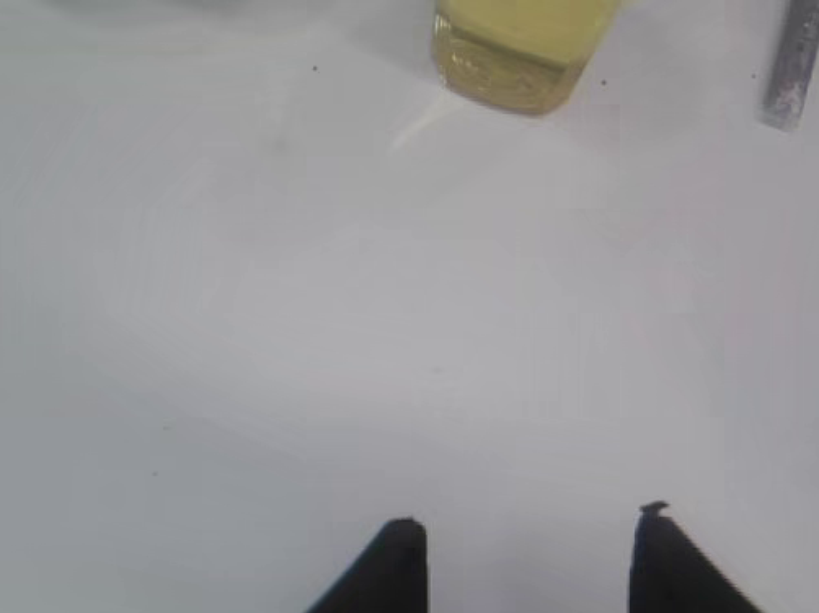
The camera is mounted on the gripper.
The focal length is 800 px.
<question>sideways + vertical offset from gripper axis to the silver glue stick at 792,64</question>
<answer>The gripper should go 11.2 cm right and 6.9 cm up.</answer>
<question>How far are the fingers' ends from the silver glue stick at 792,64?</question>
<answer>29.4 cm, roughly.</answer>
